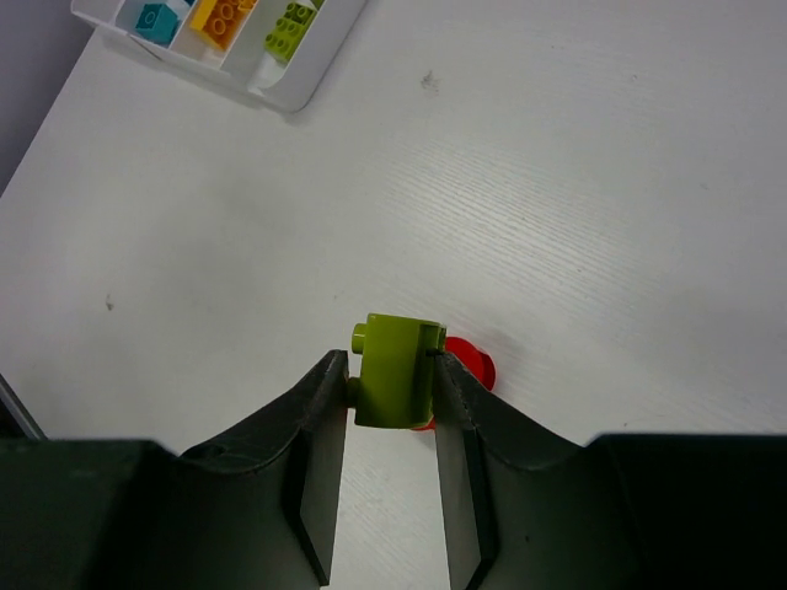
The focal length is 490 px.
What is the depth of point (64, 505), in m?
0.031
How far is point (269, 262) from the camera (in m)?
0.388
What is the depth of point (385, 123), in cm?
37.1
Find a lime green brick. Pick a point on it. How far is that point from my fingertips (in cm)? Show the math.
Where the fingertips would meet: at (389, 361), depth ≈ 14.9 cm
Lime green brick: at (396, 368), depth ≈ 13.6 cm
Ahead = object depth - fingertip depth = 13.6 - 14.9 = -1.3 cm
Right of the fingertips ≈ 0.2 cm
Down from the fingertips ≈ 0.0 cm
Distance = √(ahead² + right² + down²) = √((-1.3)² + 0.2² + 0.0²) = 1.3 cm
